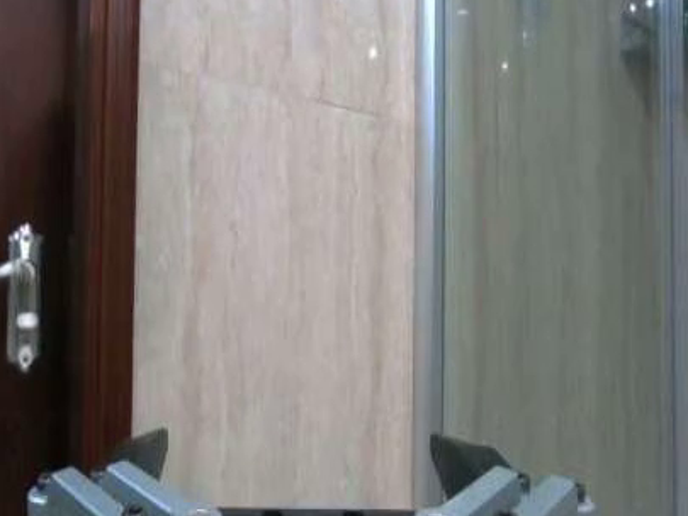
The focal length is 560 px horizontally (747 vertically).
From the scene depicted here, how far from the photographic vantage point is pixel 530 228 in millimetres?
815

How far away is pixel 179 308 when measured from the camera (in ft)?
2.337

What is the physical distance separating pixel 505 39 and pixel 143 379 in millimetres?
642

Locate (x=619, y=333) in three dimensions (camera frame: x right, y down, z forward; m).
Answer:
(0.328, 0.069, 0.712)

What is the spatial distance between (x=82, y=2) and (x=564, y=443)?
760 mm

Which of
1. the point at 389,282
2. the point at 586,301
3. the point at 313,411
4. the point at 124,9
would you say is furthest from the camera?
the point at 389,282

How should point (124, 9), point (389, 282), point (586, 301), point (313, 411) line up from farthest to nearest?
point (389, 282) → point (313, 411) → point (586, 301) → point (124, 9)

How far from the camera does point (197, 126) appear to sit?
73.7cm

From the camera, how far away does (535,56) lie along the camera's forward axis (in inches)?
32.51

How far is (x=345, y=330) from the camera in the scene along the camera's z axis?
2.834ft

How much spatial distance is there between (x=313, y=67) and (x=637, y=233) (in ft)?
1.525

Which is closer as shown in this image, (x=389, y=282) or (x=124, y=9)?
(x=124, y=9)

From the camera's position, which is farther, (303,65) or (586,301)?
(303,65)

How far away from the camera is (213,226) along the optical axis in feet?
2.439

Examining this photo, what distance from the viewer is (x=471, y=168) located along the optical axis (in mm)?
904

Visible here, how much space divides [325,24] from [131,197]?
377mm

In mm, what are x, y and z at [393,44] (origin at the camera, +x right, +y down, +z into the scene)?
(79, -268, 944)

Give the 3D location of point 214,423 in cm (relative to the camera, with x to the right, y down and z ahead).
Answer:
(-17.8, 17.0, 73.5)

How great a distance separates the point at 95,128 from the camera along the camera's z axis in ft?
2.124

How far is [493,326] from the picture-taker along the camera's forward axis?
85.4 centimetres

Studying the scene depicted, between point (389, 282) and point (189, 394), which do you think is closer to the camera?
point (189, 394)

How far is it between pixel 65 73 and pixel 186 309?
0.956 feet

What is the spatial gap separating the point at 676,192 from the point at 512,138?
23.1 cm
